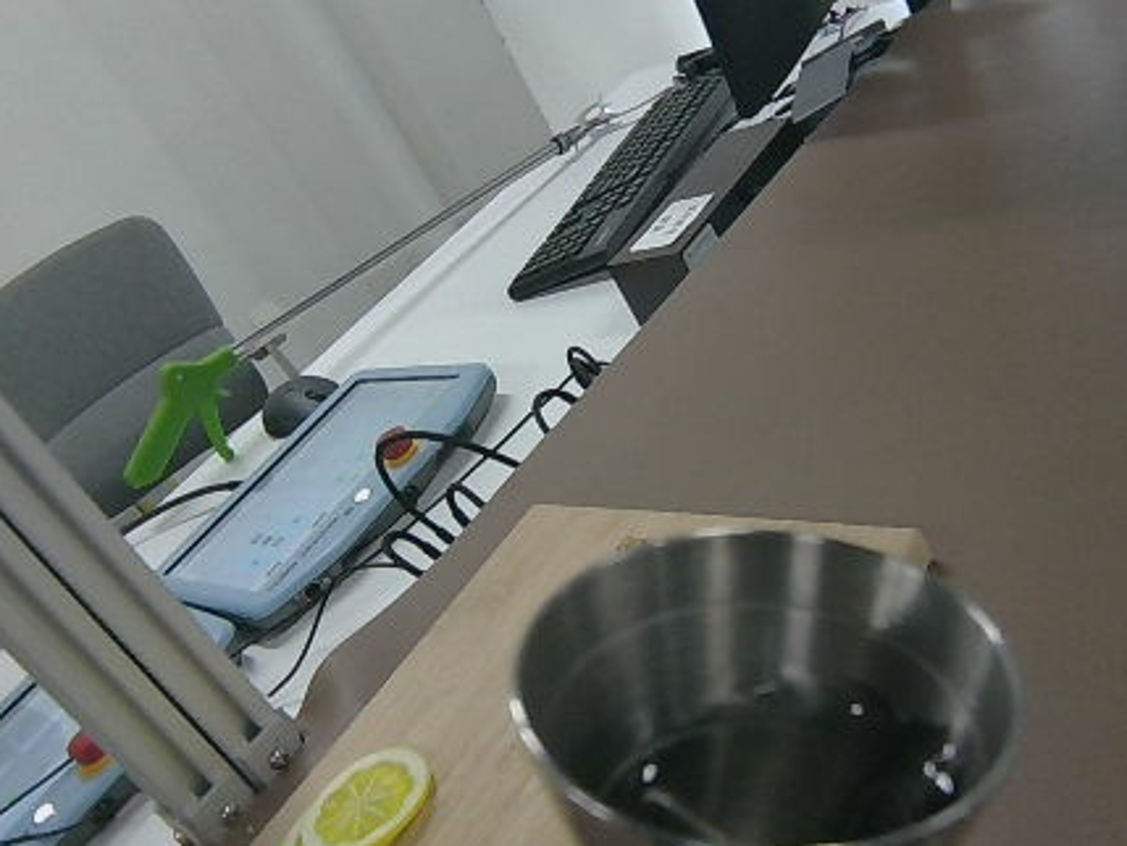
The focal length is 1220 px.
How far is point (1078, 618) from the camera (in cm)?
44.2
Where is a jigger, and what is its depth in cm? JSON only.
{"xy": [768, 718], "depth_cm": 16.6}
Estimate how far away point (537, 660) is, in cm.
14.8
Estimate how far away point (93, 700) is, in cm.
53.3
